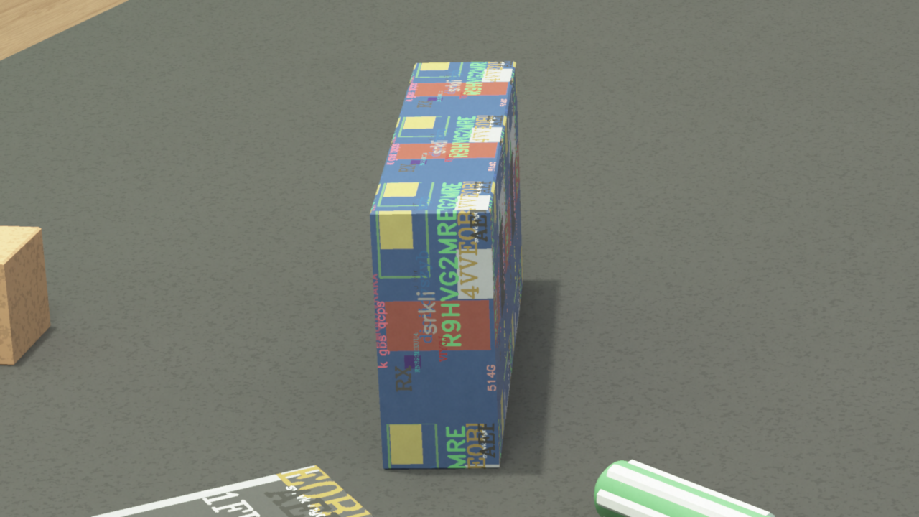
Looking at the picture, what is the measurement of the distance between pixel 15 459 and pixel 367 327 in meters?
0.159

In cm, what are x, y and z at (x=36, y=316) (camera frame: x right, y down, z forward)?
(-15.7, 2.1, 99.7)

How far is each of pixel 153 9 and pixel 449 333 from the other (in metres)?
0.650

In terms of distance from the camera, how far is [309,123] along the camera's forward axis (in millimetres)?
1253

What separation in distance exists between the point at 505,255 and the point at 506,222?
1.3 cm

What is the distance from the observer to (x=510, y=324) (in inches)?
37.45

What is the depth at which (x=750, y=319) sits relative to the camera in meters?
0.994

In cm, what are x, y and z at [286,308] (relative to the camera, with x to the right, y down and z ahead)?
(-6.6, 1.9, 102.3)

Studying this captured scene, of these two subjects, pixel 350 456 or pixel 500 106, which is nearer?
pixel 350 456

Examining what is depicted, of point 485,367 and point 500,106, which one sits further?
point 500,106

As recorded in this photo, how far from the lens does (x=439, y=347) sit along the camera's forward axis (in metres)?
0.861

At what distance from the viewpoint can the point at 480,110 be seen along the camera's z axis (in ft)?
3.111

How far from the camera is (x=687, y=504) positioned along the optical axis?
80.1 centimetres

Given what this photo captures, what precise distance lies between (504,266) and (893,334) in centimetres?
15.5

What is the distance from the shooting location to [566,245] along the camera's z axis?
107.8 centimetres

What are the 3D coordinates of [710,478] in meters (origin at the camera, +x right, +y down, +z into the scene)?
(0.080, 0.071, 0.862)

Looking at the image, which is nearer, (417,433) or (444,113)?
(417,433)

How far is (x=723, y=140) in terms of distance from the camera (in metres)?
1.203

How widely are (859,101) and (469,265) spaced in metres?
0.447

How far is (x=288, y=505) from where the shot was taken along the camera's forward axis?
0.704 meters

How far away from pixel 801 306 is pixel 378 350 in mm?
208
